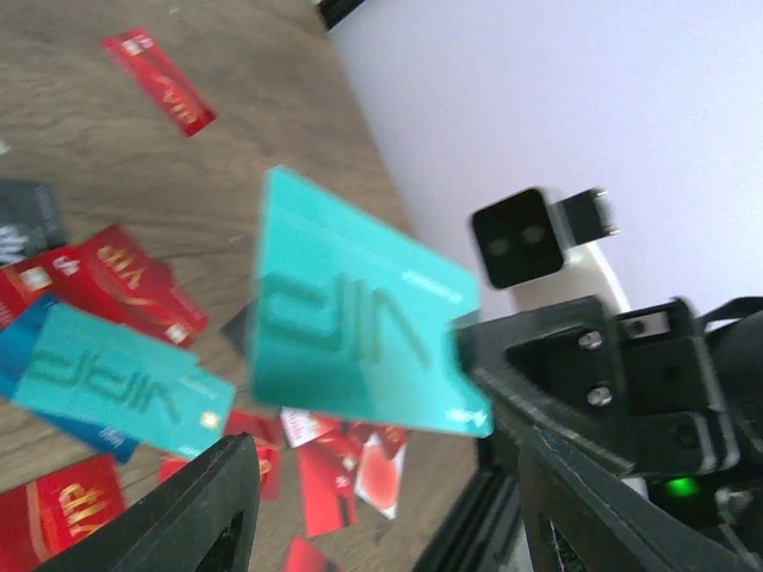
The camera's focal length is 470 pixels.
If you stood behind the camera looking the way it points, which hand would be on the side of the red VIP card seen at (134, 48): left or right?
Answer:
Left
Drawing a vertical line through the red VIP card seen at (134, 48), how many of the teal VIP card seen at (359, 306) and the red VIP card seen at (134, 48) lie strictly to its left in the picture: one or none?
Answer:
None
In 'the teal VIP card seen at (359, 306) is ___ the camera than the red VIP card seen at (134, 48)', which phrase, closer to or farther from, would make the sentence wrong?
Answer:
Farther from
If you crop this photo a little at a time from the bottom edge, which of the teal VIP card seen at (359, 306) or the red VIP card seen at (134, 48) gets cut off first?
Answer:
The teal VIP card
